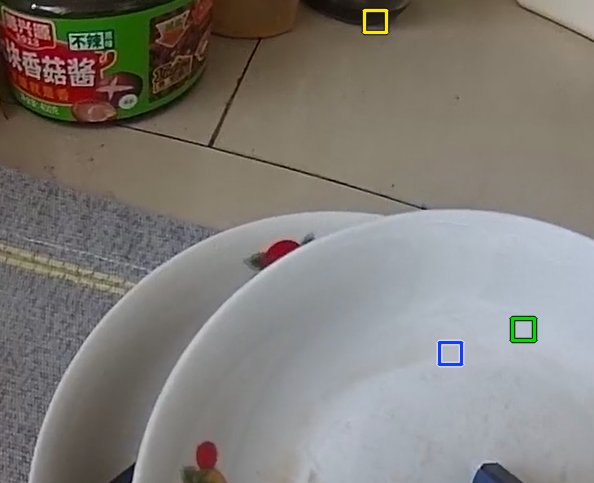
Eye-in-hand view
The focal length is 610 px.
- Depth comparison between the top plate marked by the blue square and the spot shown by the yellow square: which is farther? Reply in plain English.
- Checking the top plate marked by the blue square against the spot shown by the yellow square, the farther from the camera turns out to be the spot shown by the yellow square.
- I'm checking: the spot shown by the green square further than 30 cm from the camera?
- No
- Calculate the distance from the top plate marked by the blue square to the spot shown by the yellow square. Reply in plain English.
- Going straight from the top plate marked by the blue square to the spot shown by the yellow square covers 21.5 cm.
